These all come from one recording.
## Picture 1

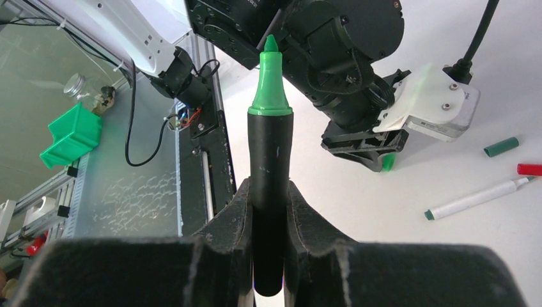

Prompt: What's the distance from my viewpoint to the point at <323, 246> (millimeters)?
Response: 69 millimetres

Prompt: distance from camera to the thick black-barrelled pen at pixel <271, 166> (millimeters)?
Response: 94 millimetres

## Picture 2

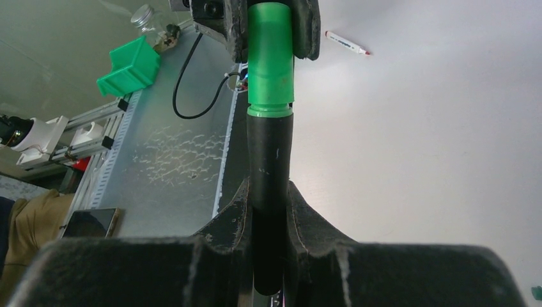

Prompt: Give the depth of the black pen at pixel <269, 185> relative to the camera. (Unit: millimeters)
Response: 97 millimetres

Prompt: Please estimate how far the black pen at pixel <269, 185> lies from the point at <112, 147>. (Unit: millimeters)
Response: 738 millimetres

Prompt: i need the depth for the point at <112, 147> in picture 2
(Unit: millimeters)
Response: 708 millimetres

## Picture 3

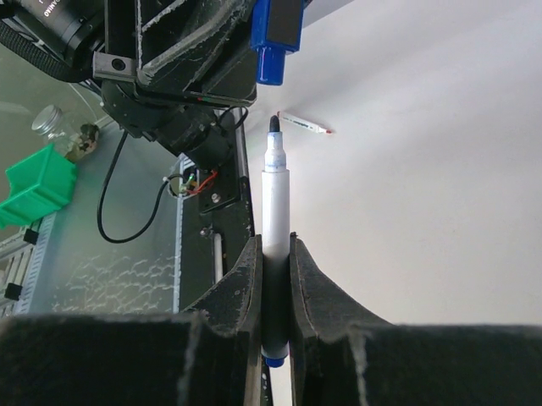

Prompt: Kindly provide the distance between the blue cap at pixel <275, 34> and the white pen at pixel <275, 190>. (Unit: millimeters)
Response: 48 millimetres

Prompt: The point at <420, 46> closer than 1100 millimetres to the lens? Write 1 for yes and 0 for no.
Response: 1

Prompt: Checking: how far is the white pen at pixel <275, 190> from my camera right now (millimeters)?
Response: 118 millimetres

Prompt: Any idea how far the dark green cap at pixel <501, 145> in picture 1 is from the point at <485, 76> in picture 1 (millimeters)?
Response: 103 millimetres

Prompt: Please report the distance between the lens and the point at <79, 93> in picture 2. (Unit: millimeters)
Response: 1800 millimetres

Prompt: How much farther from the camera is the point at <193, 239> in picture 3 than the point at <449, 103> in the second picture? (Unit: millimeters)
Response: 183 millimetres

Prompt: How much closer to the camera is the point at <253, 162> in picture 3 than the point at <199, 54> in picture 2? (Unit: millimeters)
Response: 152 millimetres

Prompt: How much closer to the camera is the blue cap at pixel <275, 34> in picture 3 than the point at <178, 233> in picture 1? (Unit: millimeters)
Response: 383 millimetres

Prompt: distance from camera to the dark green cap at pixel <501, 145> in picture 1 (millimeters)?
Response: 309 millimetres

